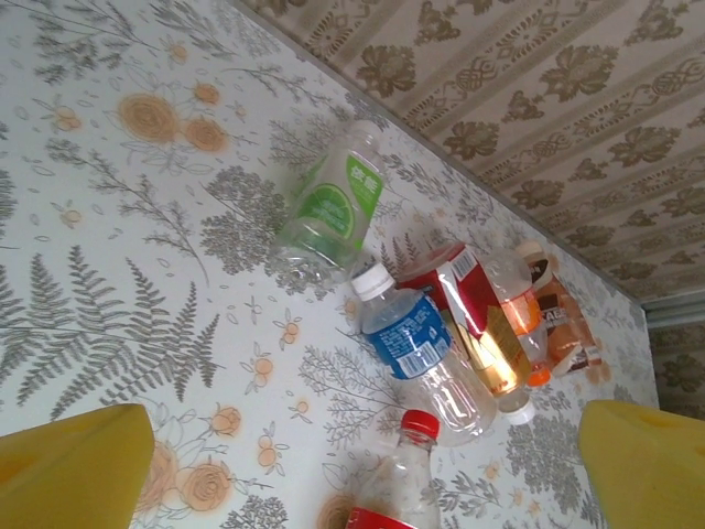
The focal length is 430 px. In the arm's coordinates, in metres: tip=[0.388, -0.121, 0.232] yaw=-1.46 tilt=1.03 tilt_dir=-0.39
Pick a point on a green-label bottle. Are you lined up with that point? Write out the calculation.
Green-label bottle: pixel (331, 209)
Spot straight below the gripper: (138, 438)
Gap right in the image ≈ 0.092 m
Gap up in the image ≈ 0.155 m
Image right, in the arm's axes = (cos(yaw), sin(yaw)) = (cos(-1.46), sin(-1.46)) = (0.111, -0.994)
Image up, in the arm's axes = (-sin(yaw), cos(yaw)) = (0.994, 0.111)
Move = gap right · image right + gap up · image up = 0.092 · (0.111, -0.994) + 0.155 · (0.994, 0.111) = (0.164, -0.074) m
New position = tip + move = (0.388, -0.121) + (0.164, -0.074) = (0.552, -0.195) m
Length of the move = √(0.164² + (-0.074)²) = 0.180 m
Lined up (within 0.02 m)? 0.180 ≥ 0.02, so no
